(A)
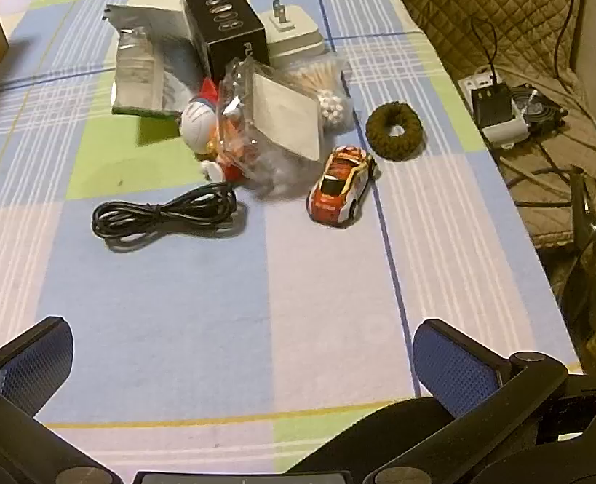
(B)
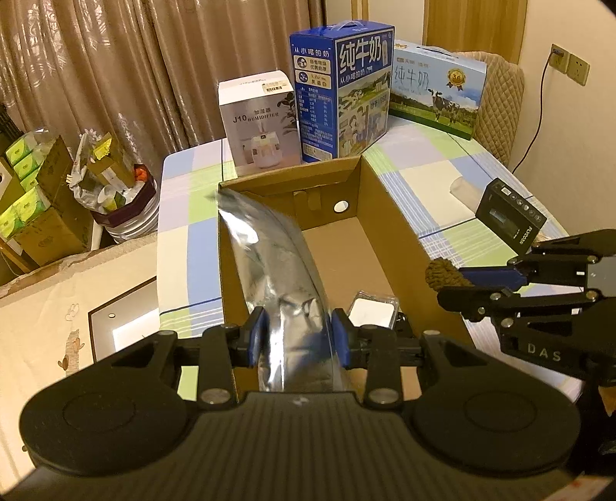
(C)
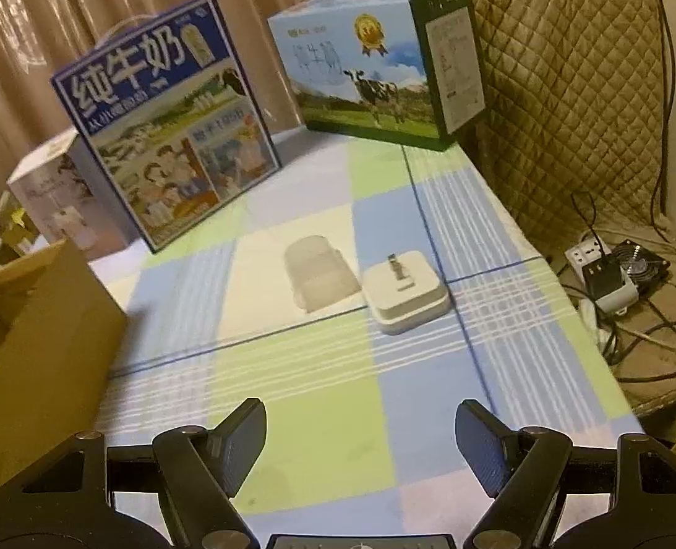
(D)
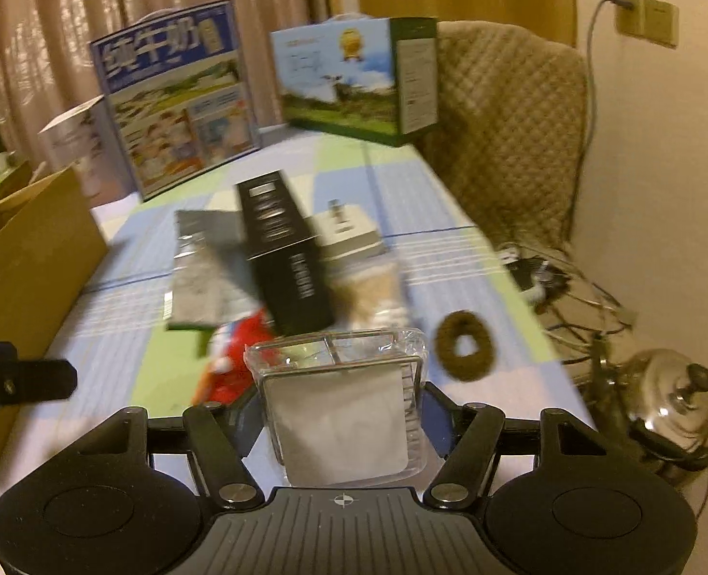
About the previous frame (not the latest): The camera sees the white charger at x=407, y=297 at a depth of 0.364 meters.
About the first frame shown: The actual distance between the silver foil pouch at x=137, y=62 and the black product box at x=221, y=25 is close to 0.083 meters.
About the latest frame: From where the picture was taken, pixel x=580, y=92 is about 0.612 meters away.
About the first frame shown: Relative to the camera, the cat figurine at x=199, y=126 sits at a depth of 0.364 meters.
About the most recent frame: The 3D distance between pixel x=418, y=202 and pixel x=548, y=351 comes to 0.228 meters.
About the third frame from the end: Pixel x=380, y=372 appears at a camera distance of 0.071 meters.
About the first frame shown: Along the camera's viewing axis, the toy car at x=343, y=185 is 0.342 meters out.
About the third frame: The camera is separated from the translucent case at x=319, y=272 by 0.453 meters.
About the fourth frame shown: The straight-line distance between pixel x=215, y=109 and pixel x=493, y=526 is 0.599 meters.
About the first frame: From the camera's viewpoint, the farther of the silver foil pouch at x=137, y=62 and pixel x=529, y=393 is the silver foil pouch at x=137, y=62.
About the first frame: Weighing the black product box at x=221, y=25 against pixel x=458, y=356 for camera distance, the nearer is pixel x=458, y=356.
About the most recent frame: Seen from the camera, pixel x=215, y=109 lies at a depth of 0.491 meters.
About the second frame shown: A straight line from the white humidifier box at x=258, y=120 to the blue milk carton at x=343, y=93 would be 0.158 meters long.
